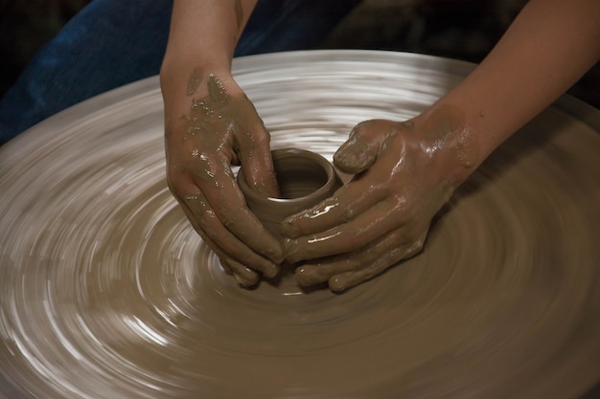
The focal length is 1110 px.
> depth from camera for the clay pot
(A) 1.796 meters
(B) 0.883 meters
B
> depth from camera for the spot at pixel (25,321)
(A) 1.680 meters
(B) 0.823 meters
B
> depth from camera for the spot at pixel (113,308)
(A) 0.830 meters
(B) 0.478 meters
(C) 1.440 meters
A
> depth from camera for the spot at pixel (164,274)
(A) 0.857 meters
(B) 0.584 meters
A
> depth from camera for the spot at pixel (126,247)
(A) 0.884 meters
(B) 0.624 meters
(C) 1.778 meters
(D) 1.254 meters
A
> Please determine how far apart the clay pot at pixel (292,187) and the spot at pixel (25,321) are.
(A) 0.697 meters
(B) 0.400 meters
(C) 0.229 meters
C
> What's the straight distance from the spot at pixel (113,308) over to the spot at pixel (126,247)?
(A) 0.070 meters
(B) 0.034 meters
A
